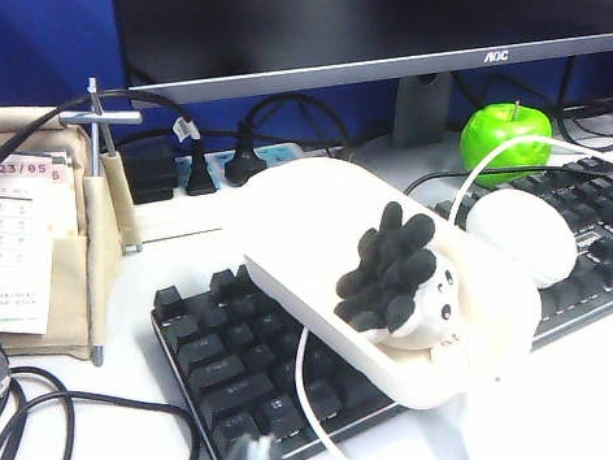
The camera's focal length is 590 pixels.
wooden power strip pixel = No wooden power strip visible
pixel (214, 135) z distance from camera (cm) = 56
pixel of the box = (291, 196)
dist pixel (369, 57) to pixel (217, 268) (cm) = 21
